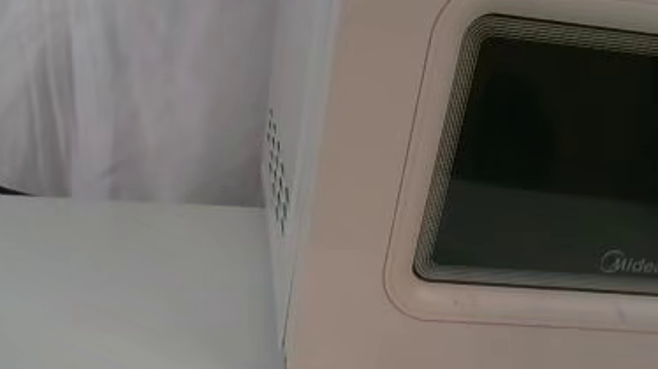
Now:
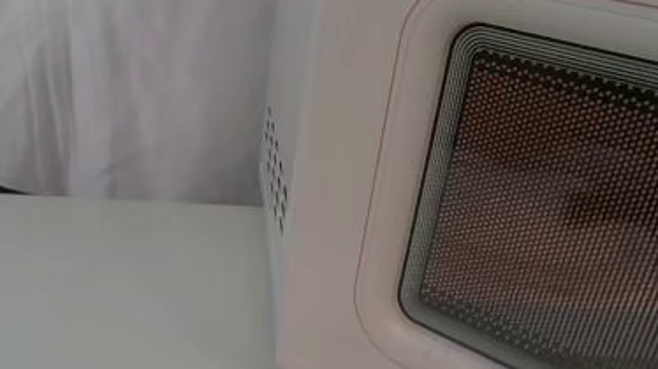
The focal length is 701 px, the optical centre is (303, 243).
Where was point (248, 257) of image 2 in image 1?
[250, 258]
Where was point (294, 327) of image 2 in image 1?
[296, 327]
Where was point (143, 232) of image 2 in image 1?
[144, 233]
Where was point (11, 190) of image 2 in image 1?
[14, 191]
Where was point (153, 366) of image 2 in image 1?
[155, 366]
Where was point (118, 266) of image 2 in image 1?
[120, 266]
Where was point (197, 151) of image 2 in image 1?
[199, 153]
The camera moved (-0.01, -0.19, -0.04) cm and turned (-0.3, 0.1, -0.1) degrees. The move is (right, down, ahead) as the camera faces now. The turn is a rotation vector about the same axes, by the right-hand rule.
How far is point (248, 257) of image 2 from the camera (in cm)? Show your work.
In image 1: (250, 258)
Lens distortion: small
With the camera's turn undone = (250, 258) rotated by (0.3, -0.1, 0.1) degrees = (249, 254)
Shift in y = 254 - 257 = -3 px, too small to triangulate
Depth ≈ 49.6 cm
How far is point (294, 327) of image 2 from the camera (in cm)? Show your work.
In image 1: (296, 327)
Lens distortion: small
With the camera's turn undone = (296, 327) rotated by (0.3, -0.1, 0.1) degrees = (295, 323)
Shift in y = 323 - 327 = -4 px, too small to triangulate
Depth ≈ 33.5 cm
